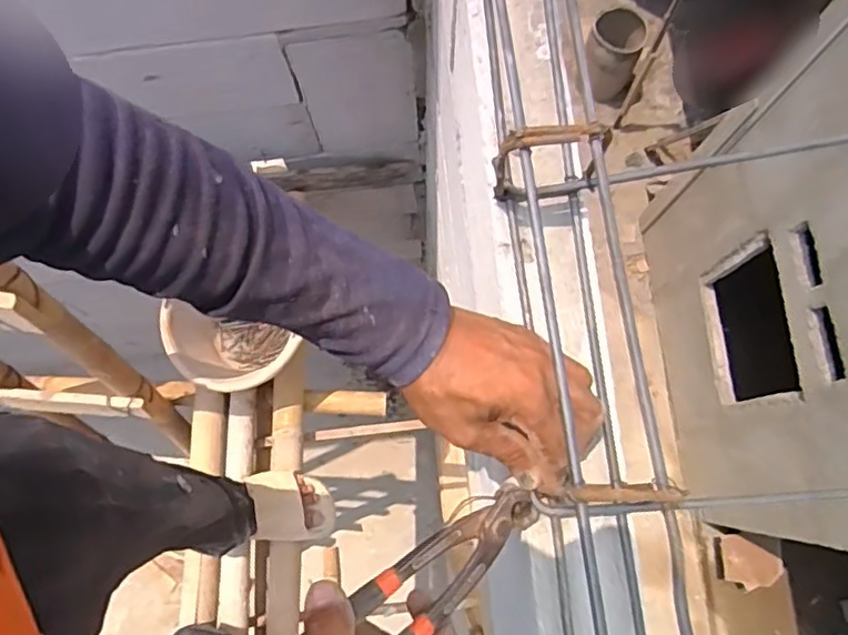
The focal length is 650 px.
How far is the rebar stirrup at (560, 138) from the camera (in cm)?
43.3
